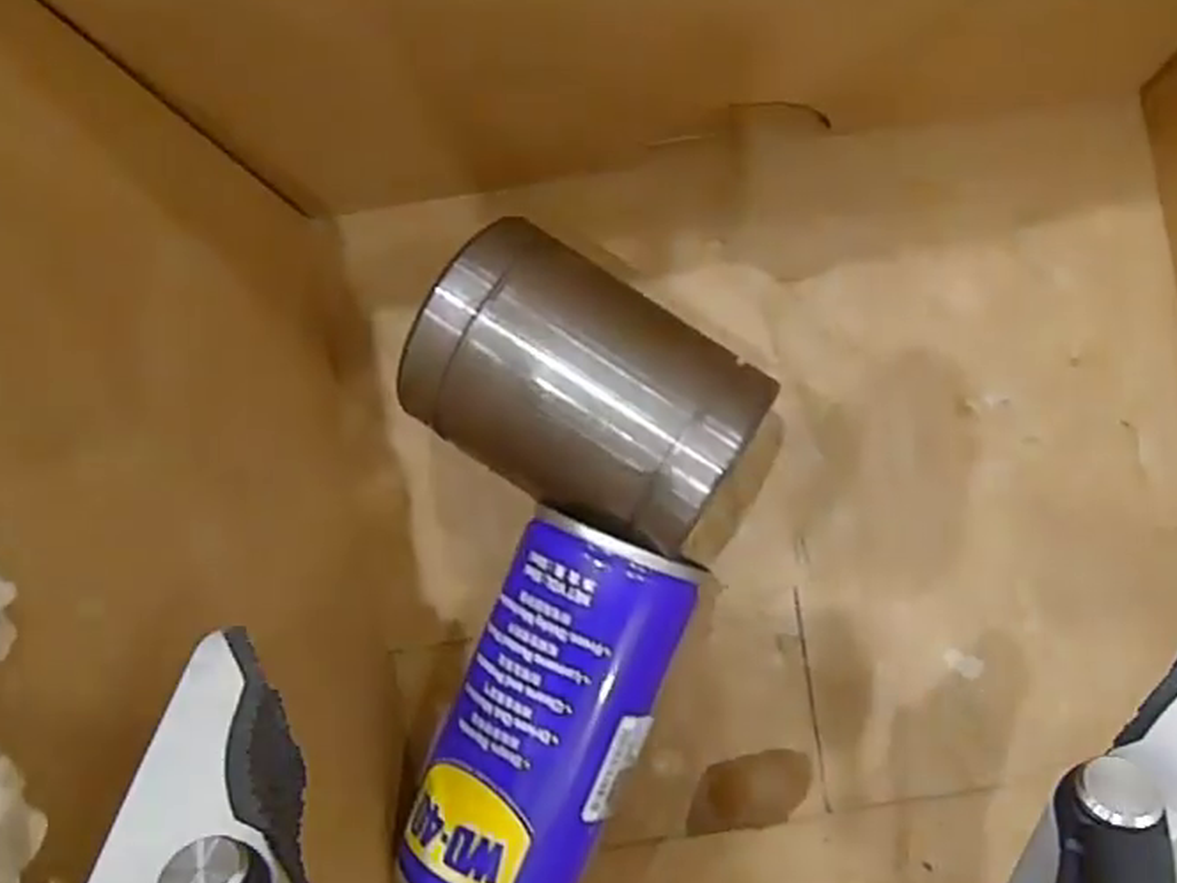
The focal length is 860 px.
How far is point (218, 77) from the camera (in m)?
0.154
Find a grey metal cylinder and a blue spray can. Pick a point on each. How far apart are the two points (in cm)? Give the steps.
Grey metal cylinder: at (584, 375), depth ≈ 16.9 cm
Blue spray can: at (546, 740), depth ≈ 17.9 cm
Offset across the image ≈ 7.4 cm
Depth offset = 17.9 - 16.9 = 1.0 cm
Straight-line distance = √(offset across the image² + depth offset²) = √(7.4² + 1.0²) = 7.5 cm
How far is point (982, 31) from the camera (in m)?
0.171
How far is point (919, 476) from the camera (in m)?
0.221
